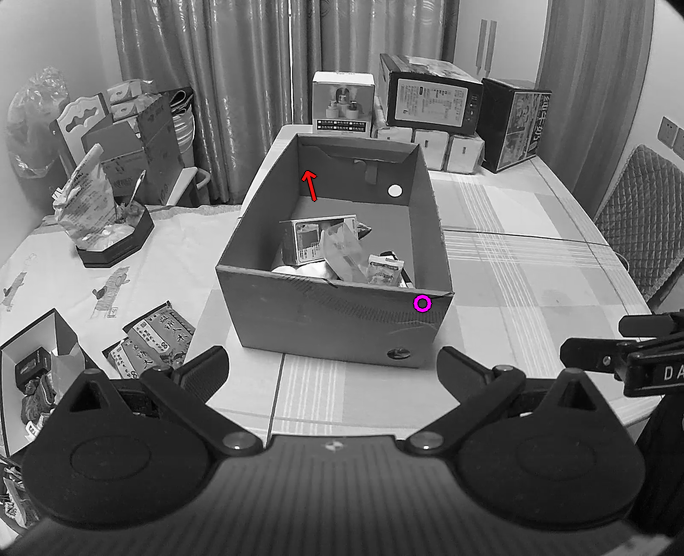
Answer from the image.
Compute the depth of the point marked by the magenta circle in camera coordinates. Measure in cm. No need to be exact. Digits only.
27
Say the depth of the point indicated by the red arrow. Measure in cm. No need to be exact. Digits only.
56
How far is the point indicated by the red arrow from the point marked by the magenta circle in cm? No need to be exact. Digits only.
38
